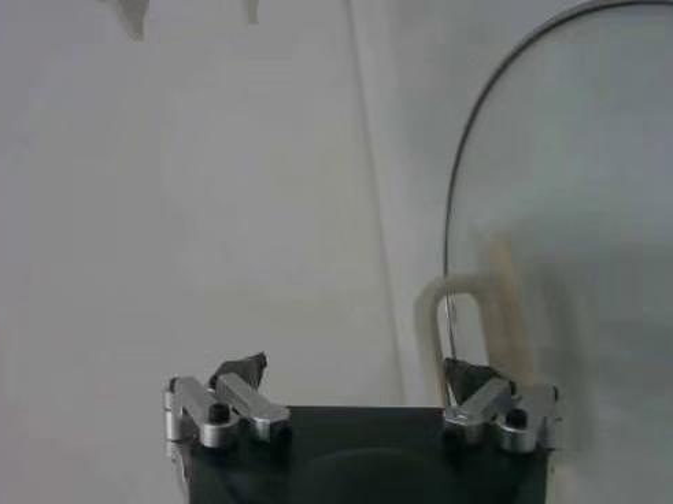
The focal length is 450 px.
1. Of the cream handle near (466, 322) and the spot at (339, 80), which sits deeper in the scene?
spot at (339, 80)
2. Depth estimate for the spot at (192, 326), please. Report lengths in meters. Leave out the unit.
0.546
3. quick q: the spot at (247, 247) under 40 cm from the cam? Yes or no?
no
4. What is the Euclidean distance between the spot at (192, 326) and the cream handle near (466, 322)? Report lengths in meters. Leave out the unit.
0.353
